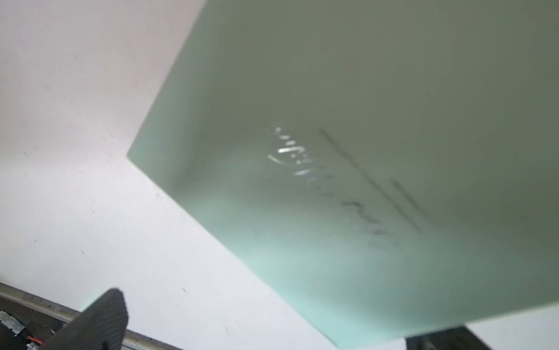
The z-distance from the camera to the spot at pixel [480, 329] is 13 cm.
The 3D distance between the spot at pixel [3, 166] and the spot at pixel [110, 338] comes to 14 cm.
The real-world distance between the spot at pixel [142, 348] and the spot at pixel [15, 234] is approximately 14 cm.
